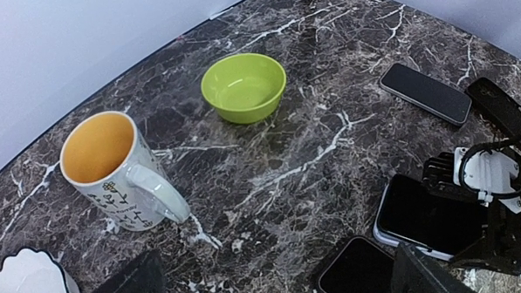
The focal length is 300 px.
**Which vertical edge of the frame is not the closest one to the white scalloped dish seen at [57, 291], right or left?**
right

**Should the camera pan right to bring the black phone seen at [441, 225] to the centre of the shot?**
yes

